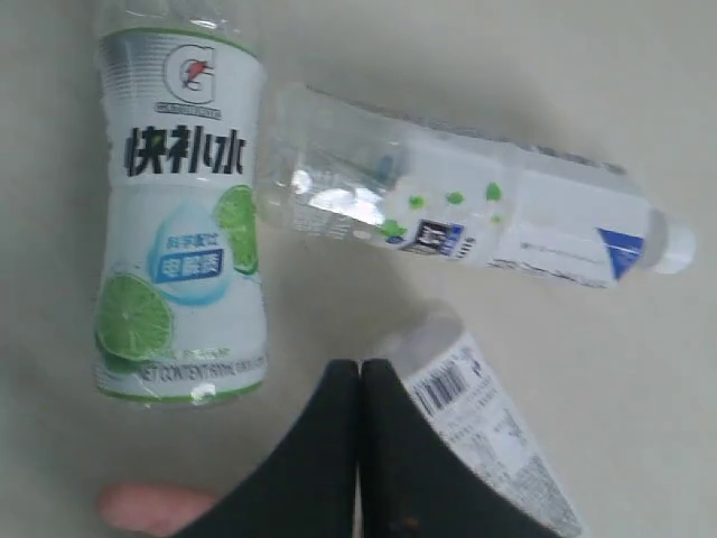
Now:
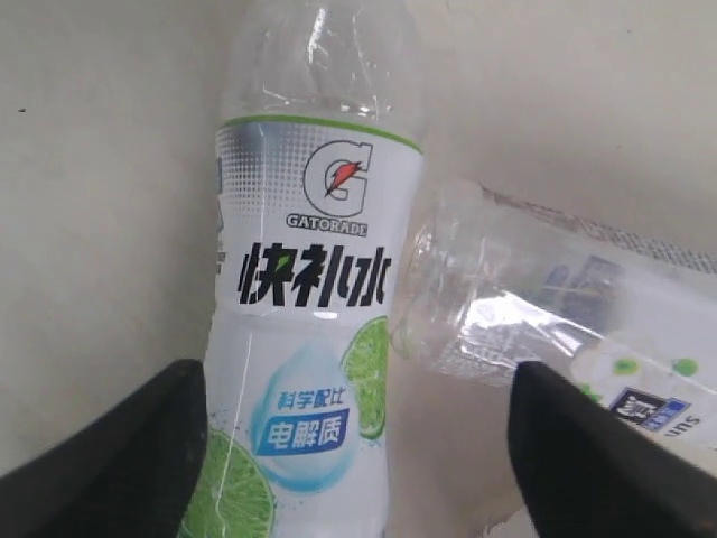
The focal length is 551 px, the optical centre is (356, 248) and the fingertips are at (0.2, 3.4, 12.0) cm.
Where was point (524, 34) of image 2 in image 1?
out of view
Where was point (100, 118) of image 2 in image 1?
out of view
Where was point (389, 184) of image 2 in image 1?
[233, 80]
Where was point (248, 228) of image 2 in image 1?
[126, 117]
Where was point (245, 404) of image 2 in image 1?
[141, 248]
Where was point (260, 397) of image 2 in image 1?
[152, 242]
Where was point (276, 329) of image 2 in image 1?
[158, 192]
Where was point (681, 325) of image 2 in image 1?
[450, 169]
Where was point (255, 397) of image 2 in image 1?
[148, 242]
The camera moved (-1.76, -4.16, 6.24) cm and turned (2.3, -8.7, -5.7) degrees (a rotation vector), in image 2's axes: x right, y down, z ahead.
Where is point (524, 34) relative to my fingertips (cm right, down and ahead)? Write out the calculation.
Same point in image 1: out of view, so can't triangulate
Depth by eye: about 23.4 cm
Right of the camera = (x - centre x) * depth / focal length = (524 - 356) * 23.4 / 551 = 7.1 cm
Down from the camera = (y - centre y) * depth / focal length = (34 - 248) * 23.4 / 551 = -9.1 cm
Offset = (right, down, depth) - fingertips = (7.1, -9.1, 23.4) - (0.2, 3.4, 12.0) = (6.9, -12.5, 11.4) cm
If I closed now, would that point be between the fingertips? no
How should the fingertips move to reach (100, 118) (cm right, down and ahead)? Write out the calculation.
Same point in image 1: out of view, so can't triangulate
Depth by eye: about 22.7 cm
Right of the camera = (x - centre x) * depth / focal length = (100 - 356) * 22.7 / 551 = -10.5 cm
Down from the camera = (y - centre y) * depth / focal length = (118 - 248) * 22.7 / 551 = -5.4 cm
Offset = (right, down, depth) - fingertips = (-10.5, -5.4, 22.7) - (0.2, 3.4, 12.0) = (-10.7, -8.8, 10.7) cm
If I closed now, would that point be between the fingertips? no
